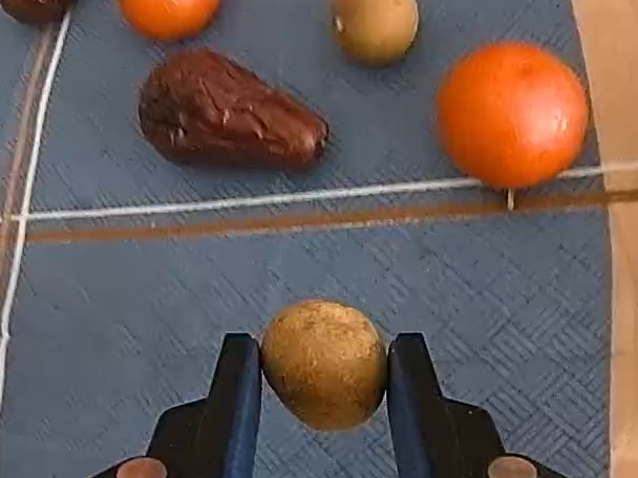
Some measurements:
If your gaze crosses the photo side to side and lands on the dark date located at (205, 108) earlier than the small brown fruit located at (321, 349), which edge is it heading toward, left or right? Format: JSON -> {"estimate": "right"}
In a y-up frame laid over the photo, is the y component of the offset vector from the dark date located at (205, 108) toward the small brown fruit located at (321, 349) negative or positive? Format: JSON -> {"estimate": "negative"}
Moving the dark date located at (205, 108) the least distance sideways to touch a side border, which border, left or right, would it touch? Format: JSON -> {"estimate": "left"}
A robot ignoring depth compares the image sizes of the small brown fruit located at (321, 349) and the dark date located at (205, 108). Would it underestimate or overestimate the true size of the dark date located at (205, 108) relative to the small brown fruit located at (321, 349)? Format: JSON -> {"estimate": "underestimate"}
